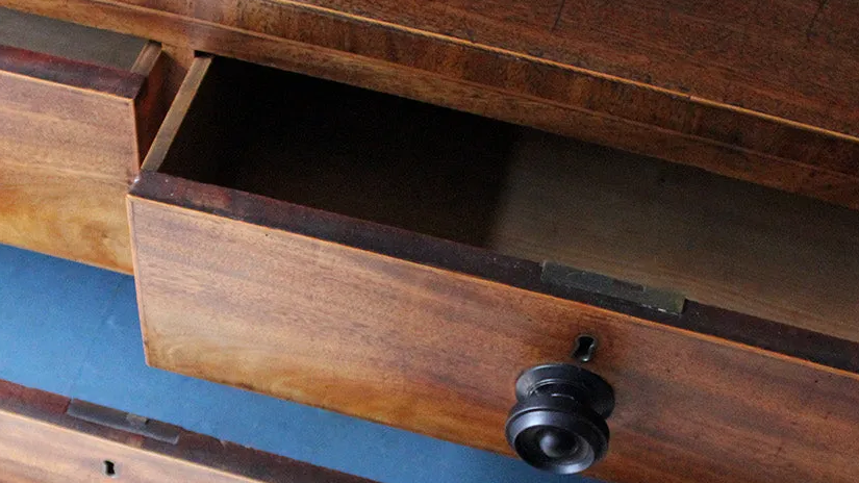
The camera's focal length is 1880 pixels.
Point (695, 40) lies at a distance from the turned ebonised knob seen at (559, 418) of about 20.0 centimetres.
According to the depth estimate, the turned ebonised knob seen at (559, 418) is 92.4 centimetres from the camera.
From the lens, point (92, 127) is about 98.2 centimetres away.
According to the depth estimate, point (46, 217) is 106.1 centimetres from the camera.
